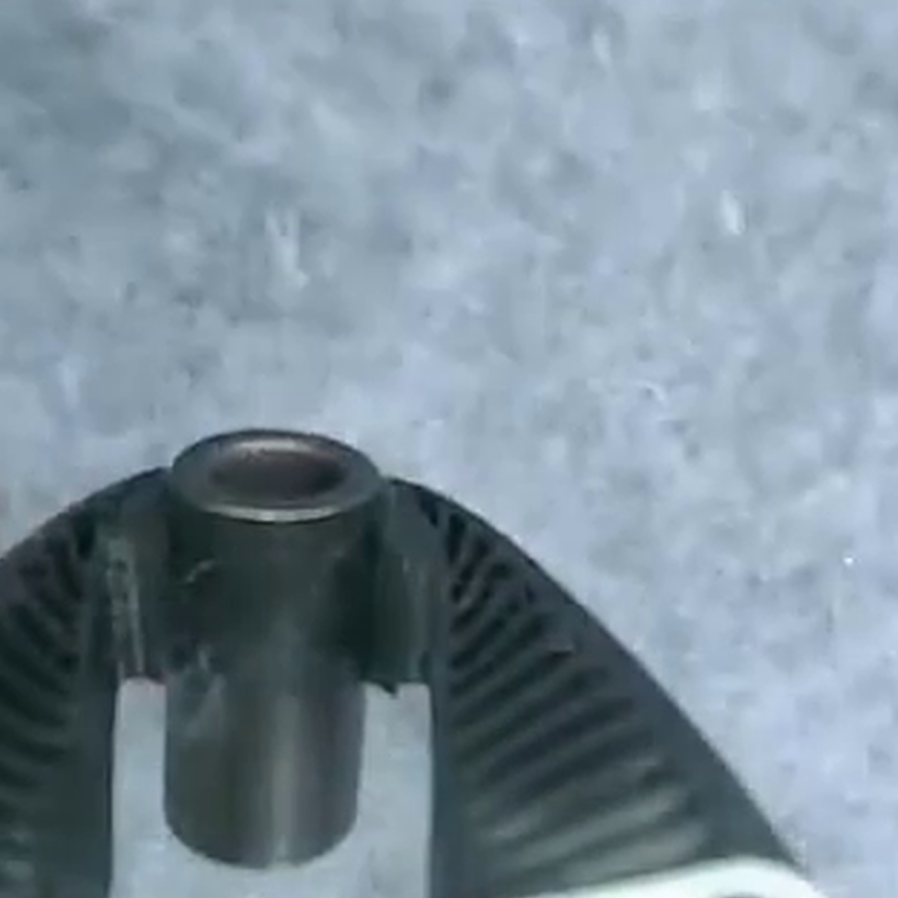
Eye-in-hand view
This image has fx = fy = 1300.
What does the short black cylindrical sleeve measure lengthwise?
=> 0.040 metres
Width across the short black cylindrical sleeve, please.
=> 0.018 metres
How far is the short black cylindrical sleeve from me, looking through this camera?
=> 0.116 metres
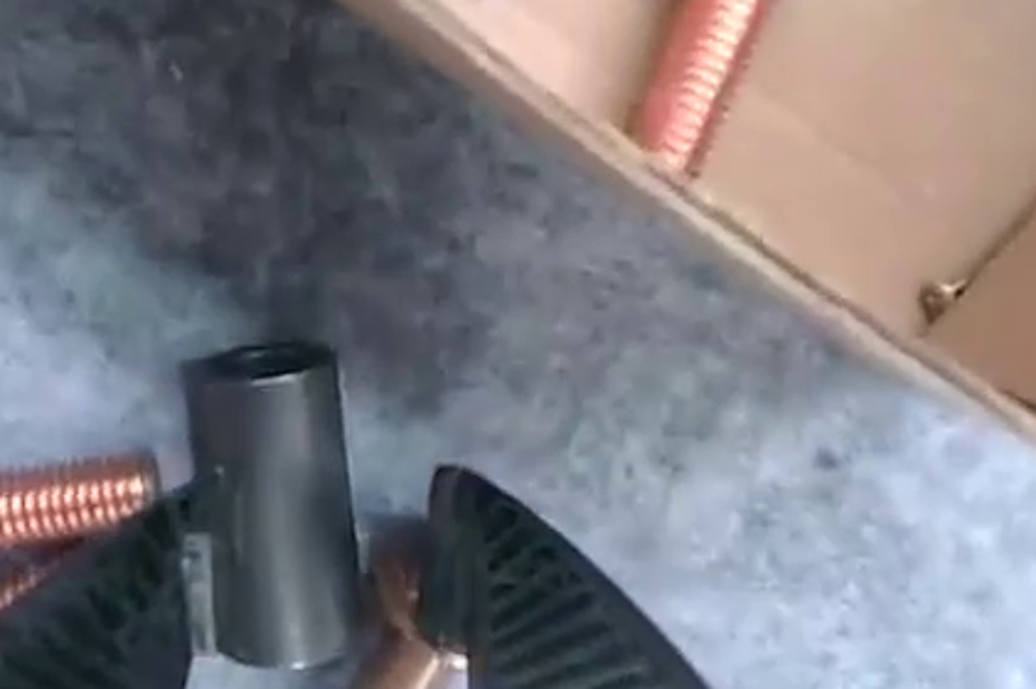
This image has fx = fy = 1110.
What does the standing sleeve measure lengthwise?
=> 0.033 metres
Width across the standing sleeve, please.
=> 0.017 metres
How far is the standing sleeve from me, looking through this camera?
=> 0.109 metres
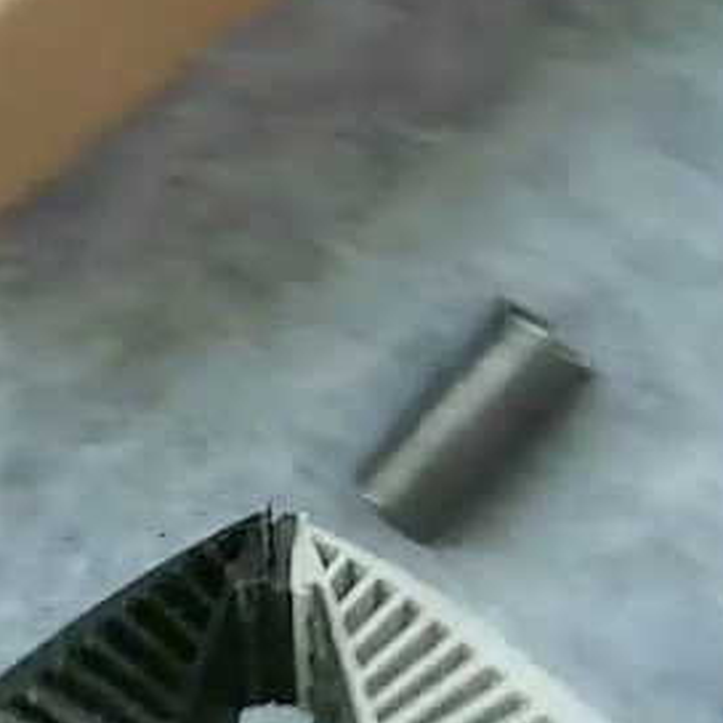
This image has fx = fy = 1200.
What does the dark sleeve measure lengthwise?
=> 0.034 metres
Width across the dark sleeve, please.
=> 0.016 metres
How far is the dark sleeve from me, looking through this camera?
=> 0.164 metres
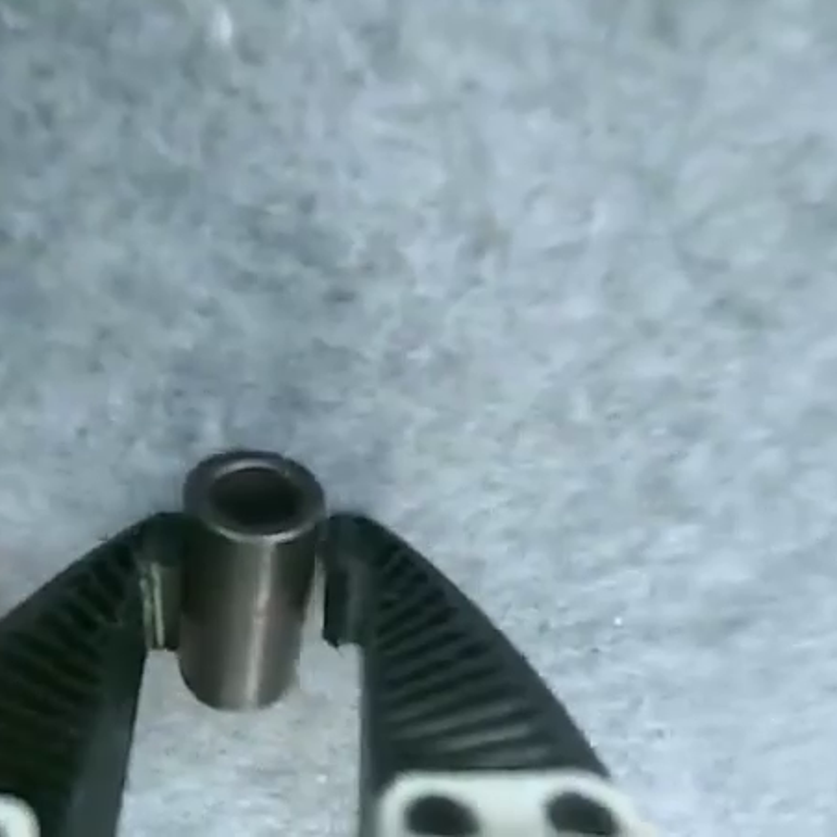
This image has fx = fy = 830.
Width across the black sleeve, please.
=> 0.018 metres
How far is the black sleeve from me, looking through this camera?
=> 0.106 metres
